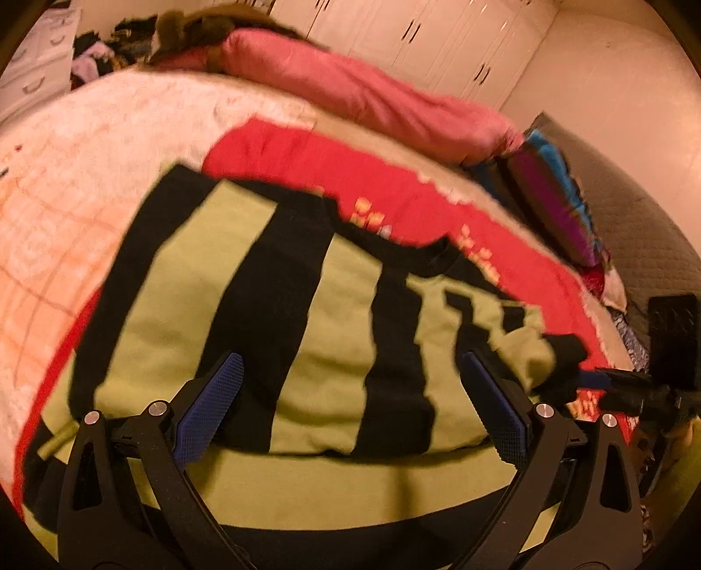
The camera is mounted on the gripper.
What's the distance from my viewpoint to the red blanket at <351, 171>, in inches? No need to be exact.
Depth: 13 inches.
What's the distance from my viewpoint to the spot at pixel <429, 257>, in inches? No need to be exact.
Depth: 11 inches.
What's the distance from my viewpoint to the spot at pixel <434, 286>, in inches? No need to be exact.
Depth: 10 inches.
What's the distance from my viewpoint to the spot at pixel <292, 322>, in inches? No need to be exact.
Depth: 5 inches.
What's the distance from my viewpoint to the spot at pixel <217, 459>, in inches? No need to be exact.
Depth: 4 inches.
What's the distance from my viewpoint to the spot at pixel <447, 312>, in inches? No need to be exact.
Depth: 9 inches.
